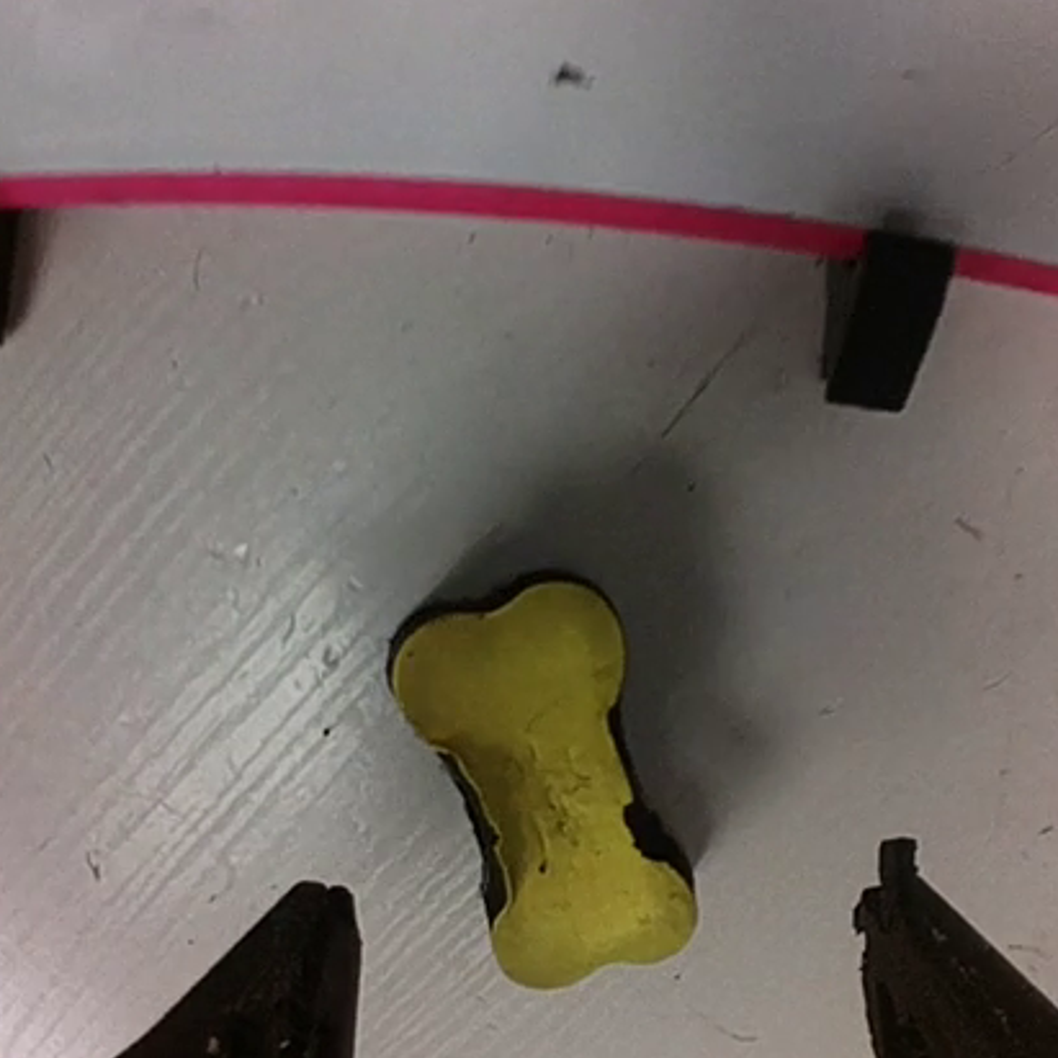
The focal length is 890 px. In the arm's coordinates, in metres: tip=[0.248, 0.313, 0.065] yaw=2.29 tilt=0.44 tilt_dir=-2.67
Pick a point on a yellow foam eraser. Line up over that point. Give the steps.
Yellow foam eraser: at (508, 686)
Going straight down, the gripper lands at: (583, 786)
Error right in the image ≈ -0.012 m
Error up in the image ≈ 0.018 m
Image right, in the arm's axes = (cos(yaw), sin(yaw)) = (cos(2.29), sin(2.29)) = (-0.659, 0.752)
Image up, in the arm's axes = (-sin(yaw), cos(yaw)) = (-0.752, -0.659)
Move = error right × image right + error up × image up = -0.012 × (-0.659, 0.752) + 0.018 × (-0.752, -0.659) = (-0.006, -0.021) m
Target = tip + move = (0.248, 0.313) + (-0.006, -0.021) = (0.242, 0.292) m
Length of the move = √((-0.006)² + (-0.021)²) = 0.022 m
Lined up already (within 0.02 m)? 0.022 ≥ 0.02, so no
